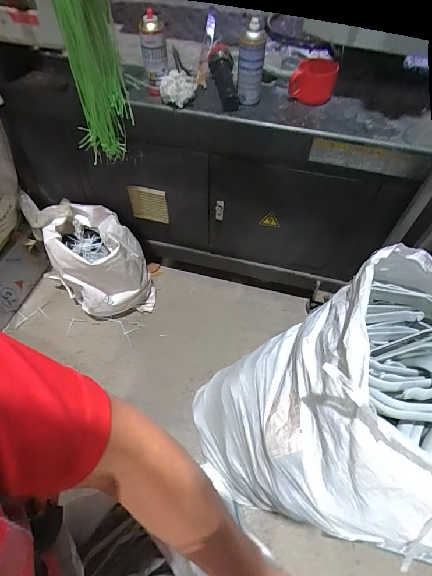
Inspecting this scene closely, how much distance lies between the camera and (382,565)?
3.232 feet

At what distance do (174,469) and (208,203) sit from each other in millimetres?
1086

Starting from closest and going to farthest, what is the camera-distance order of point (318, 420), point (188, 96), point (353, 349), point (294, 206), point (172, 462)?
point (172, 462) < point (353, 349) < point (318, 420) < point (188, 96) < point (294, 206)

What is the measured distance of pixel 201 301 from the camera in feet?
4.759

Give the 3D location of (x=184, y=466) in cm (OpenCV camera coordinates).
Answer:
(-2.7, 15.6, 28.3)

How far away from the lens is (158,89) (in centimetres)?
85.9

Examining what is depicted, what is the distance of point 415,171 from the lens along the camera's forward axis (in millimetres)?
845

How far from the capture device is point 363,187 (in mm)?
945

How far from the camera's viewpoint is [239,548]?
313 mm

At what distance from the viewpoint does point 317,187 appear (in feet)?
3.235

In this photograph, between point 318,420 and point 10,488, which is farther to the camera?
point 318,420

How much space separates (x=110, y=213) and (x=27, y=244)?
39.4cm

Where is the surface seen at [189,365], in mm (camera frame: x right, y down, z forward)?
(-107, 314, 1313)

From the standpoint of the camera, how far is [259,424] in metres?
0.675

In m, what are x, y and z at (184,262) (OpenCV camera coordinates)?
(-0.142, -0.116, 1.457)

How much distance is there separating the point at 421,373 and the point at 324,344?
0.137 metres

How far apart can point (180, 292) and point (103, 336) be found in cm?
37.6

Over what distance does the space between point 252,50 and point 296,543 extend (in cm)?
135.6

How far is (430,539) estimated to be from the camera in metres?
0.421

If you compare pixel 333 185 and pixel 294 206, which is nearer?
pixel 333 185

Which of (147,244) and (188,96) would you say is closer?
(188,96)

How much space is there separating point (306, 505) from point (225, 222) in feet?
3.162

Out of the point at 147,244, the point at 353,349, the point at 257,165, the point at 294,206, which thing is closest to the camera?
the point at 353,349
